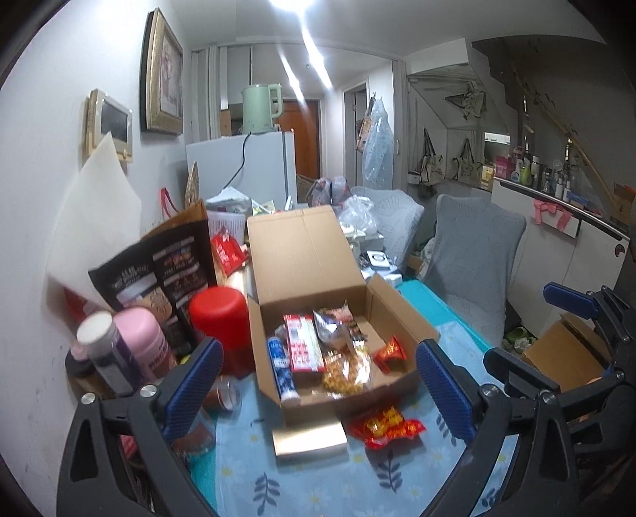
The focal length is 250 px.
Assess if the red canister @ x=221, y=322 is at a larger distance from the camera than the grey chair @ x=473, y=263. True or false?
false

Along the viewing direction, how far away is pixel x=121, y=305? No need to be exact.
about 31 cm

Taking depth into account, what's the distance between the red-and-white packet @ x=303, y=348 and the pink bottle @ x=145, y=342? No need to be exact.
about 27 cm

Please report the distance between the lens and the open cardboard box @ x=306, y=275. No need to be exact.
about 52 cm

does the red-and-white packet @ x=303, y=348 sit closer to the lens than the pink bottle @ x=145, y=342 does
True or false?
false

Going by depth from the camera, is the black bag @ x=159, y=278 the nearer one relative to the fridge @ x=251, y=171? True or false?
true

